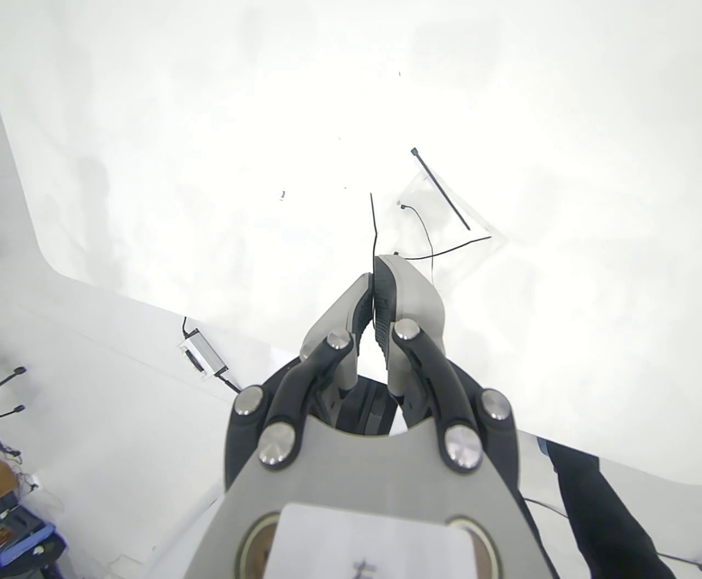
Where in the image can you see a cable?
(230, 384)

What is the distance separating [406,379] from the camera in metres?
0.082

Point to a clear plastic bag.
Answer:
(471, 218)

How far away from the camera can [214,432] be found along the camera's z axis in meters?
1.620

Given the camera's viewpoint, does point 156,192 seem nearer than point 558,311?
No

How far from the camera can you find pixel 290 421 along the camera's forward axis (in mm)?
62

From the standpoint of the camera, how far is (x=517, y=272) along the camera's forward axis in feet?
0.790

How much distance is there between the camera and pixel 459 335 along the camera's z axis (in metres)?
0.275

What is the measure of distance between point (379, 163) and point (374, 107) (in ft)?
0.164

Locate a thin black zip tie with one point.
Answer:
(372, 218)

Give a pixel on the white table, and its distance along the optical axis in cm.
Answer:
[219, 137], 28.5 cm

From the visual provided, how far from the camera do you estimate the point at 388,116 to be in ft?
0.764

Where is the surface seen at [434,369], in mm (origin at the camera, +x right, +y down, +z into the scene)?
(19, 30, 74)

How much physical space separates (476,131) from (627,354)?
0.254 m

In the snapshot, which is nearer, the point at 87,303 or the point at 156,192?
the point at 156,192

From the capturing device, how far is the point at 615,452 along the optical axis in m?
0.261

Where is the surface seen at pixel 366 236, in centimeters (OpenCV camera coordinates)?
(-0.7, -3.9, 27.2)

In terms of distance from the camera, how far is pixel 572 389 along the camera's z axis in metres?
0.257

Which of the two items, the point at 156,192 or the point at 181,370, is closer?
the point at 156,192

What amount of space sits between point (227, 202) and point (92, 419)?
304.2 centimetres

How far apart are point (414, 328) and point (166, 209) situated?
1.314 ft
